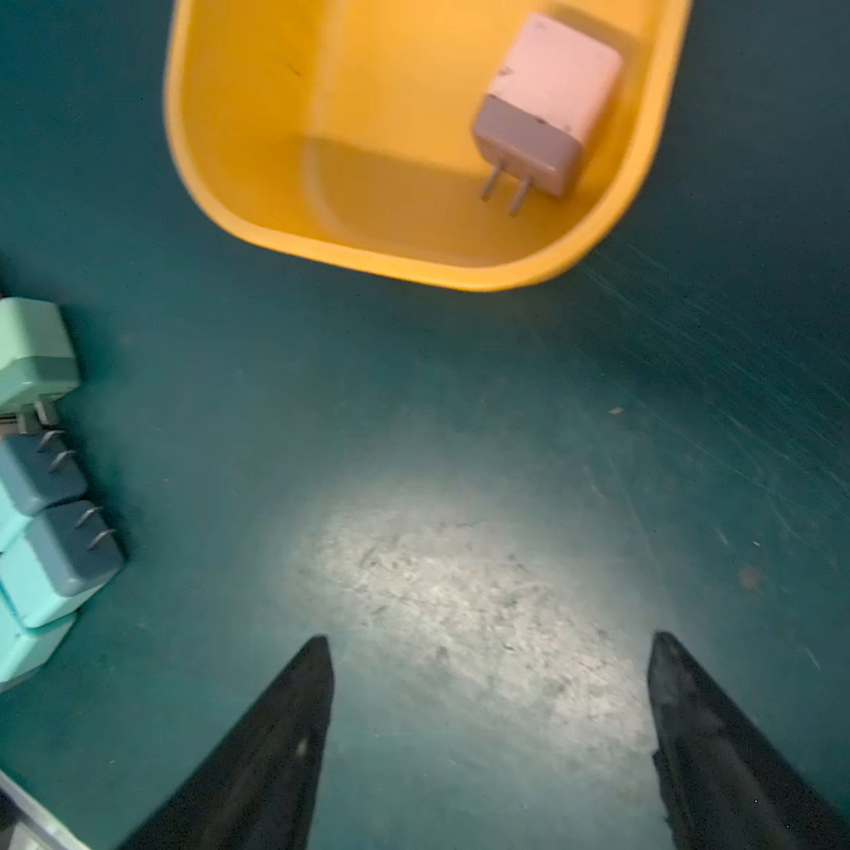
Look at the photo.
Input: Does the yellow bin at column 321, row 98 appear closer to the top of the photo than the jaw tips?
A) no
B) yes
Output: B)
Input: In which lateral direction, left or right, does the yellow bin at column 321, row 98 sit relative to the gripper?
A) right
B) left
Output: B)
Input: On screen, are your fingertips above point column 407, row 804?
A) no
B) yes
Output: B)
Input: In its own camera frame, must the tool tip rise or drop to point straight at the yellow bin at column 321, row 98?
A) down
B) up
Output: B)
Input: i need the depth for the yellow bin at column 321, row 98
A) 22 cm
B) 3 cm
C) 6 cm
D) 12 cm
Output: A)
